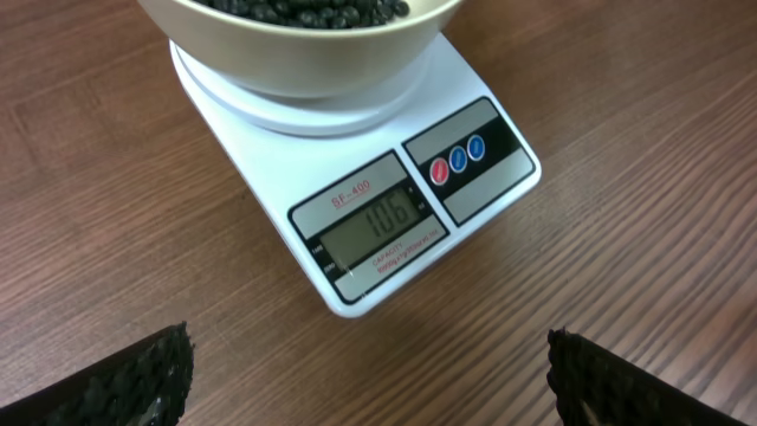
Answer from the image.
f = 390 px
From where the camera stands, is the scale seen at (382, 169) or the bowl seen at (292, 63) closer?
bowl
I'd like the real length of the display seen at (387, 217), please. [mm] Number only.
50
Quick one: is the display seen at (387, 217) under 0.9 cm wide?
No
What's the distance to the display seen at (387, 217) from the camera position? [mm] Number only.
200
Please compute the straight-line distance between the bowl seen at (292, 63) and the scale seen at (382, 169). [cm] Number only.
8.0
